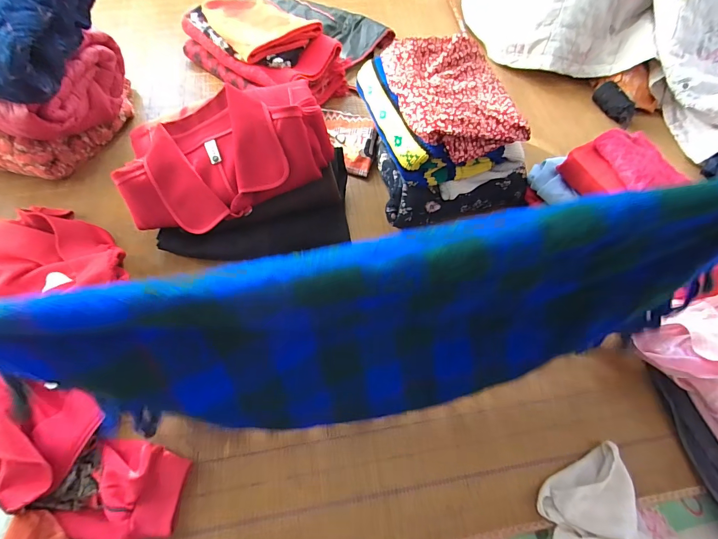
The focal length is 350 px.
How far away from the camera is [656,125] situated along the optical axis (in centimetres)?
86.4

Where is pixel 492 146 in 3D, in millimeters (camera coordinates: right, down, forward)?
(211, -194, 555)

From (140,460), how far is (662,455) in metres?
0.758

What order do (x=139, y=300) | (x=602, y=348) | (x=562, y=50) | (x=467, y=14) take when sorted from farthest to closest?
1. (x=467, y=14)
2. (x=562, y=50)
3. (x=602, y=348)
4. (x=139, y=300)

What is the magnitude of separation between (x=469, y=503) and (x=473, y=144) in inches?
20.80

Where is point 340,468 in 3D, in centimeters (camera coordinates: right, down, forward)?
(-2.6, 28.2, 49.9)

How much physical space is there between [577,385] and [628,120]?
645 mm

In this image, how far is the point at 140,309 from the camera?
0.209m

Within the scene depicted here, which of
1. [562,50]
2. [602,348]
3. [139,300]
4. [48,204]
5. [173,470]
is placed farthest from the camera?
[562,50]

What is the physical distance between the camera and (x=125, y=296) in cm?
20.9

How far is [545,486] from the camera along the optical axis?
0.499 metres

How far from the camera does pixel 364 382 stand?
0.415 metres

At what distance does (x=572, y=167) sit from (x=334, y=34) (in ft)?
2.250

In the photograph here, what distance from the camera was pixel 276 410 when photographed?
40.2cm

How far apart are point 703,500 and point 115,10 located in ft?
5.127

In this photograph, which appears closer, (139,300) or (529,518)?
(139,300)

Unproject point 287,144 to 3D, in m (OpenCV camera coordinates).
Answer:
(-0.108, -0.187, 0.529)

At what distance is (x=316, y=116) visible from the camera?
54.3 cm

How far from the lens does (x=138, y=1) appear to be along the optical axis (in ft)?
3.157

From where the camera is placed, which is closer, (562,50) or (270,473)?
(270,473)

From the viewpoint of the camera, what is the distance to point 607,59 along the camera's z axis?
870mm

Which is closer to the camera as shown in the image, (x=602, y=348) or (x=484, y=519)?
(x=484, y=519)

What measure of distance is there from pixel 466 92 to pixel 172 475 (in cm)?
71.3
